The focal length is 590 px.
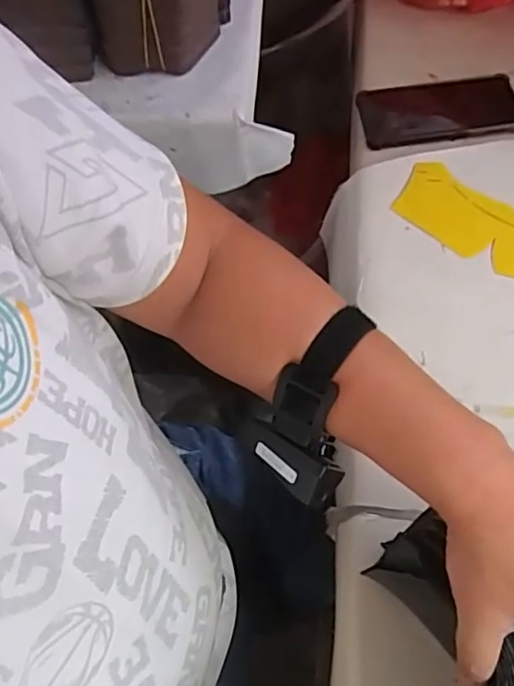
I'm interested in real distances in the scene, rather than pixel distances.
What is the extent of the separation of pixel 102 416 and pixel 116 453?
2.3 cm

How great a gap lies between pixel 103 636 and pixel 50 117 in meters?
0.247

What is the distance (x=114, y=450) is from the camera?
0.988ft

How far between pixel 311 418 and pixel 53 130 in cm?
19.7

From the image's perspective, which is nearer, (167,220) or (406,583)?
(167,220)

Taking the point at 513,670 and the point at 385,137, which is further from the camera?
the point at 385,137

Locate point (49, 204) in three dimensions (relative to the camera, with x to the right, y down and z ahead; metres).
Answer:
(-0.091, -0.060, 0.271)

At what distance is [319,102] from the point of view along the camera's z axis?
134.4cm

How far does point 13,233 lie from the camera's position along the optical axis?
26.2cm

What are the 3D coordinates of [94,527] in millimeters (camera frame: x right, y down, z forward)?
(-78, 90, 283)

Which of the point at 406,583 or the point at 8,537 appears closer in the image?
the point at 8,537

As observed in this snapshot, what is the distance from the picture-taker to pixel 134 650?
1.025 feet

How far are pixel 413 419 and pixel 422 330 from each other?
254 mm

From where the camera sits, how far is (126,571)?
0.991ft

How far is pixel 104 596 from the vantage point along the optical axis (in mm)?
288

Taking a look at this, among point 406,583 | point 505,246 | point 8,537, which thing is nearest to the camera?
point 8,537

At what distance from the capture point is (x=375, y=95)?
738 millimetres

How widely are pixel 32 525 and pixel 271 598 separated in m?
0.396

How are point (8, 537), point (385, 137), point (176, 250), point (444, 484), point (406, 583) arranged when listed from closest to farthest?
1. point (8, 537)
2. point (444, 484)
3. point (176, 250)
4. point (406, 583)
5. point (385, 137)

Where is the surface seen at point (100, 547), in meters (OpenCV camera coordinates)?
(-0.077, 0.101, 0.286)

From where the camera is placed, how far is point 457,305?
55.2cm

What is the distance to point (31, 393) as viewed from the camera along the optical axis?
0.827 ft

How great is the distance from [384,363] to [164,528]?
6.33 inches
